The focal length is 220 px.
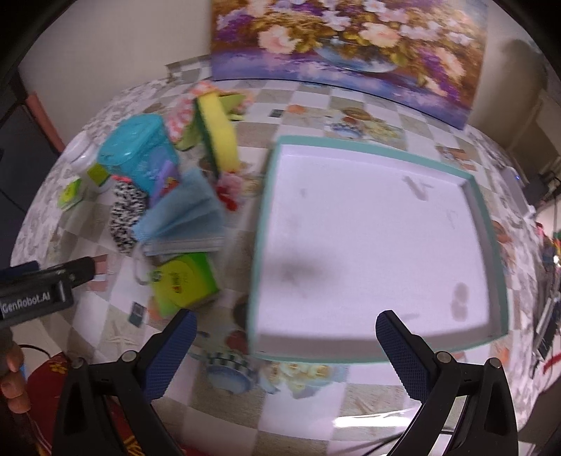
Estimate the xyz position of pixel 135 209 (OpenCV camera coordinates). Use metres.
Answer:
(-0.170, -0.043, 0.201)

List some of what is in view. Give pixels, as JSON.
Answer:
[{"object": "tray", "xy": [491, 253]}]

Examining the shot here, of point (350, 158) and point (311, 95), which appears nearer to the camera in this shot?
point (350, 158)

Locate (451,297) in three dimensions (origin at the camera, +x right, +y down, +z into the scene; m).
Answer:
(0.183, 0.056, 0.179)

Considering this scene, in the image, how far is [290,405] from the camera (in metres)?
0.150

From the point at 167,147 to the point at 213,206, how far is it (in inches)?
4.98

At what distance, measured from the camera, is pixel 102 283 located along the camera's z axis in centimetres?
19.2

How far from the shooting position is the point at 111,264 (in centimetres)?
20.2

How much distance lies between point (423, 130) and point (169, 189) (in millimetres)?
414

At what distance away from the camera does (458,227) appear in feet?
0.700

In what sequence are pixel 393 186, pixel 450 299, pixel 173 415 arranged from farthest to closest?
pixel 393 186 → pixel 450 299 → pixel 173 415

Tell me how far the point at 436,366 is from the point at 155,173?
298 millimetres

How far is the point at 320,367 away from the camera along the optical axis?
165 millimetres

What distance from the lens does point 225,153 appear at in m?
0.198

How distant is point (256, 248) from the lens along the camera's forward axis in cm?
17.5

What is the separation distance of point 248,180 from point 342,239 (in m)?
0.127

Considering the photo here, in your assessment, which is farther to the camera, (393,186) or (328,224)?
(393,186)

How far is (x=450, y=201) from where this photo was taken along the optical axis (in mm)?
229
